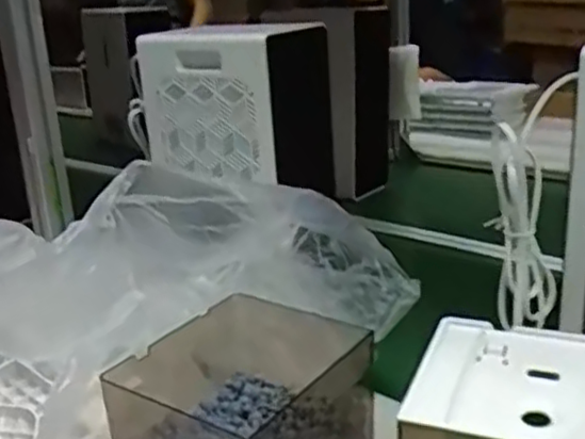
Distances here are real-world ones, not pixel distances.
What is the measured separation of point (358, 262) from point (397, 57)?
95.6 cm

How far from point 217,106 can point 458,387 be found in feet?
1.81

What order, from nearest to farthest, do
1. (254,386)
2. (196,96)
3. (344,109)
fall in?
(254,386), (196,96), (344,109)

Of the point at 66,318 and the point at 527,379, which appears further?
the point at 66,318

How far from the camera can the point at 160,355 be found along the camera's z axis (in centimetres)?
61.9

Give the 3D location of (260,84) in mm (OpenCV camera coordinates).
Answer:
(-40, -168, 905)

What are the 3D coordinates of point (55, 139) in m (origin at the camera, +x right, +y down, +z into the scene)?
(-0.347, -0.118, 1.065)

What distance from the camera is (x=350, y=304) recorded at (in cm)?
69.8

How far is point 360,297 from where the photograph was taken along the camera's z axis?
2.283ft

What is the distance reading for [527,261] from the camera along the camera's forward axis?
0.68 metres

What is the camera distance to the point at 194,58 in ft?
3.10

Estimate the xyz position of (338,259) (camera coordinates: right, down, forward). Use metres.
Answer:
(0.043, 0.038, 0.686)

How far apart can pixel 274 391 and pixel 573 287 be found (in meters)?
0.30

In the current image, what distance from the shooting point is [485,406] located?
1.526 ft

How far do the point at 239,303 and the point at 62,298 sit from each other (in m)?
0.15

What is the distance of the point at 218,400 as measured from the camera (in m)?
0.61

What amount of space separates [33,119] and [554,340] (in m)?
0.77

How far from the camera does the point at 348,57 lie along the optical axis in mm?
1356

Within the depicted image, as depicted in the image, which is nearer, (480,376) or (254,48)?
(480,376)

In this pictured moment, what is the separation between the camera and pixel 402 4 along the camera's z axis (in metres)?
1.70

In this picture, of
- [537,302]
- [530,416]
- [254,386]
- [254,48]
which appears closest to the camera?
[530,416]

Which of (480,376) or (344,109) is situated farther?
(344,109)

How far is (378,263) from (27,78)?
1.856ft
